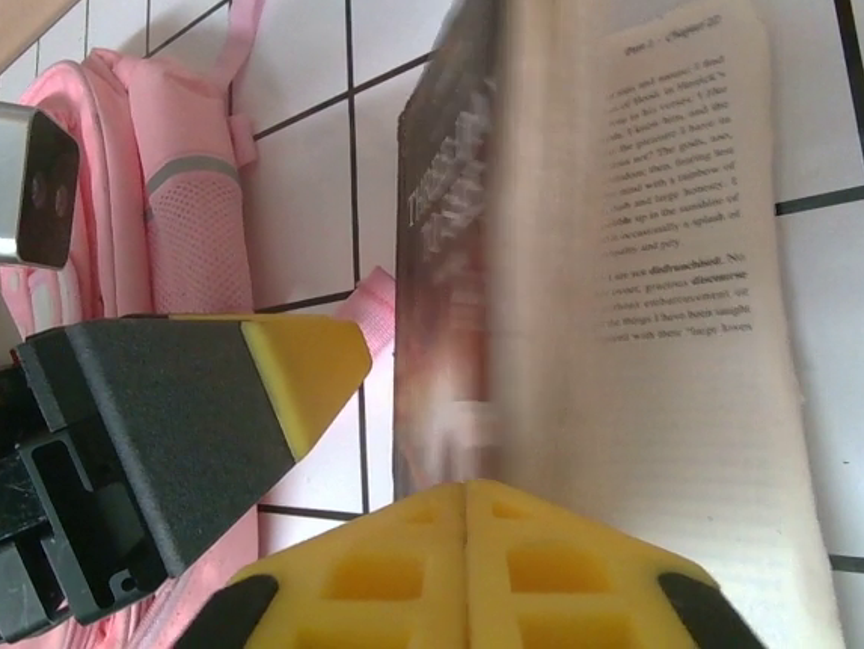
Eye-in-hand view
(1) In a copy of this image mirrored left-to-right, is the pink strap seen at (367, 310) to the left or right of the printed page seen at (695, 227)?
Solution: right
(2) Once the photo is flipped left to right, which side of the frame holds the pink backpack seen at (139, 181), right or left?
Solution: right
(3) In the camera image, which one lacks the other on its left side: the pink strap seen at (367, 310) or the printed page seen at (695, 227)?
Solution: the pink strap
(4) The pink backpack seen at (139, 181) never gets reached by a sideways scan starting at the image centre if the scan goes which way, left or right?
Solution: right
